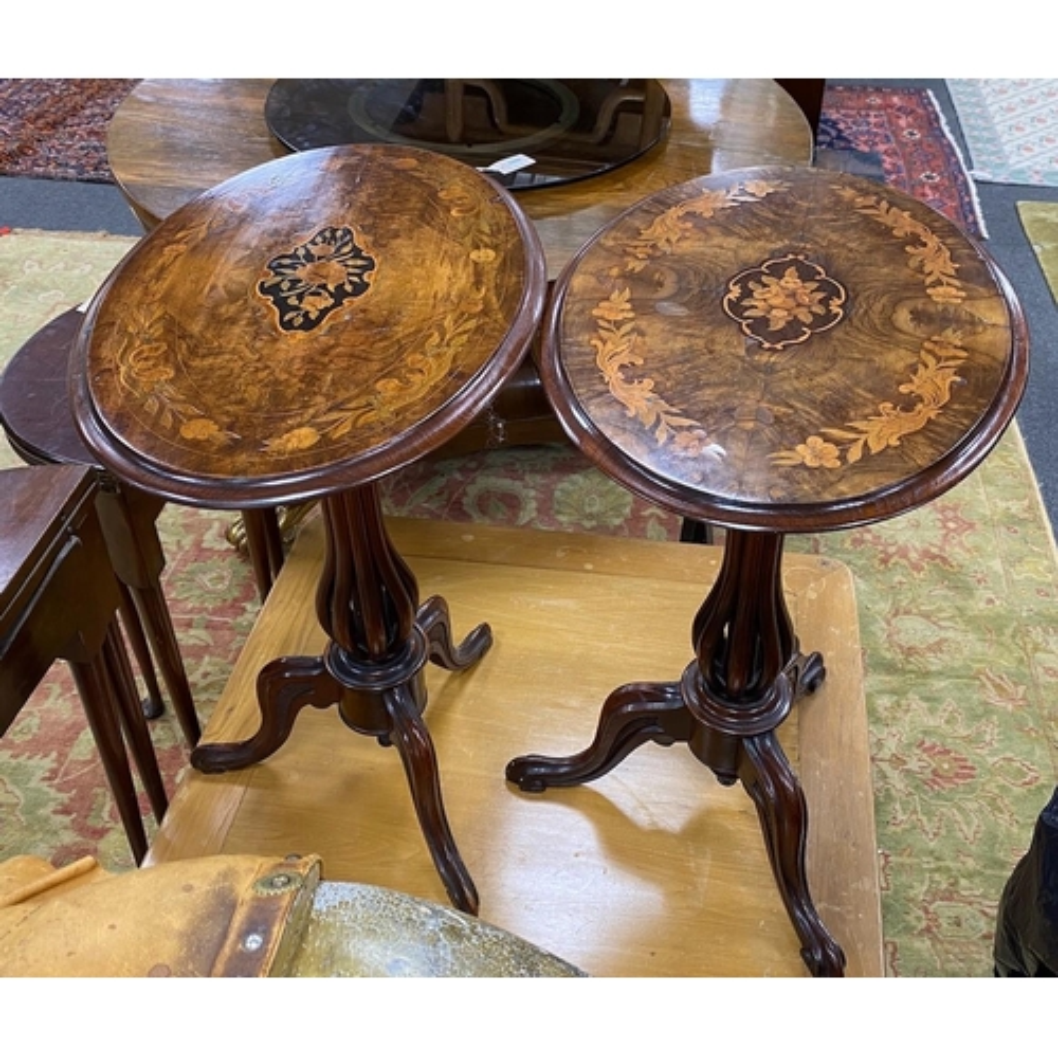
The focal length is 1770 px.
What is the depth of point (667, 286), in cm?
161.2
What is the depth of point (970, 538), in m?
2.592
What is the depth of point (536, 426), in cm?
273.2
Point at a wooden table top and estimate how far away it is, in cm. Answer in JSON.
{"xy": [546, 697], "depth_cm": 213.6}
